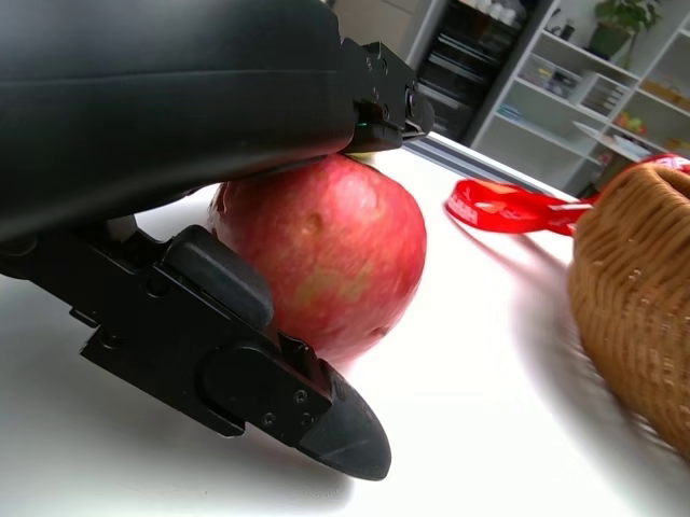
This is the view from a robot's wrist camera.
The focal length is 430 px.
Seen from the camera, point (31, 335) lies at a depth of 13.0 centimeters.
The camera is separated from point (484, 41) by 345.1 centimeters.
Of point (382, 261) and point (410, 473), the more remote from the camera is point (410, 473).
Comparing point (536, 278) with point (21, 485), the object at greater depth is point (536, 278).
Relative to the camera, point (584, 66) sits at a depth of 343.8 centimeters.
